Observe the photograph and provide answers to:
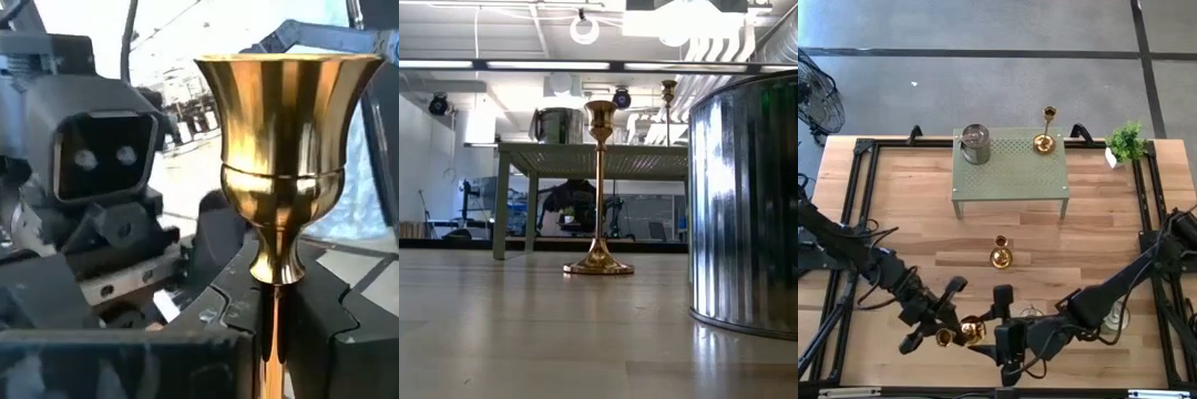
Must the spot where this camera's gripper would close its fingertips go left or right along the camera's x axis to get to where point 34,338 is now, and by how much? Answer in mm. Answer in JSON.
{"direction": "left", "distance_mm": 38}

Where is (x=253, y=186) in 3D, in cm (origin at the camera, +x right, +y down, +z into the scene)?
(1.1, -0.3, 7.4)

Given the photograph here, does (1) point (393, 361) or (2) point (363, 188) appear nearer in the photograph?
(1) point (393, 361)

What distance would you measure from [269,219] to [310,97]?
1.04 inches

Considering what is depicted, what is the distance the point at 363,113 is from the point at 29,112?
2269 mm

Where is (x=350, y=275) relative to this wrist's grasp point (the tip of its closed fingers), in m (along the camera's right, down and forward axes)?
(0.869, 0.426, 1.913)

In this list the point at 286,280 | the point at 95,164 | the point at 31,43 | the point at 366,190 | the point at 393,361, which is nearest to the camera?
the point at 393,361

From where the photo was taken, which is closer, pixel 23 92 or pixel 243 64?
pixel 243 64

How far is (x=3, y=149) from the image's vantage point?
0.661 feet

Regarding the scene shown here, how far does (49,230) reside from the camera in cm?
16.3

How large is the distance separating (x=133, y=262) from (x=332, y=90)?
13.9 centimetres

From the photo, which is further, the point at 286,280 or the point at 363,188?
the point at 363,188

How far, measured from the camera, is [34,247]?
0.168m

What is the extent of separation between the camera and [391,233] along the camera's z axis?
2.259m

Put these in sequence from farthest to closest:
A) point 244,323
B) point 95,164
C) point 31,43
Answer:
point 31,43 > point 95,164 > point 244,323

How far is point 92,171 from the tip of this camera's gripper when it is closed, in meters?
0.095

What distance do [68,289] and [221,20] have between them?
10.416 ft

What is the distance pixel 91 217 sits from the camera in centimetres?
17.0

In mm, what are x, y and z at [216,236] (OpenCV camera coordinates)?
(9, 19, 184)

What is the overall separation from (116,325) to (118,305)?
0.011m

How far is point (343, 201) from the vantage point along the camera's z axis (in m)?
2.393

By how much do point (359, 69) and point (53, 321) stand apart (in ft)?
0.387

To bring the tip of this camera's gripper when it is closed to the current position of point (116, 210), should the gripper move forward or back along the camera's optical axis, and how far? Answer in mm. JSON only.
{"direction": "forward", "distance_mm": 65}

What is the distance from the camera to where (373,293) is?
179.7cm

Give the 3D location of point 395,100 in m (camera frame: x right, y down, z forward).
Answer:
(1.137, -0.574, 1.963)

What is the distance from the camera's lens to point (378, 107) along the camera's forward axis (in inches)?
80.21

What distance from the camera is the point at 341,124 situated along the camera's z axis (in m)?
0.068
